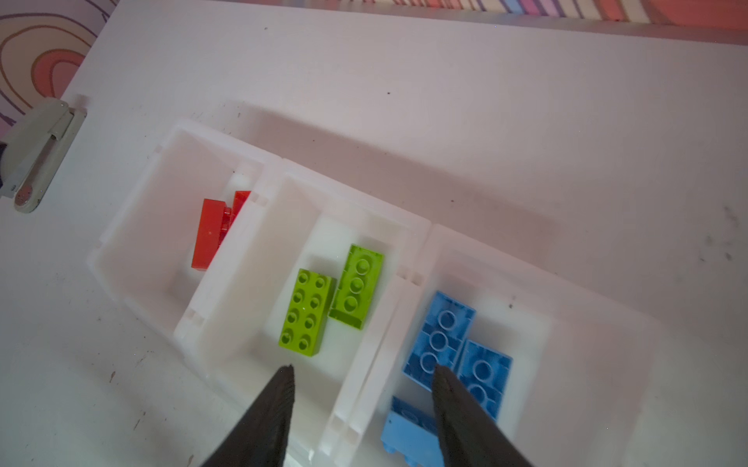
Which way should I push the blue lego seen at column 448, row 322 to get it farther from the green brick seen at column 305, row 322: left or right, from the camera's view?
A. left
B. right
Answer: B
To grab the green brick seen at column 305, row 322 from the side while staying clear of the blue lego seen at column 448, row 322, approach from its right or left side, camera's view?
A. right
B. left
Answer: B
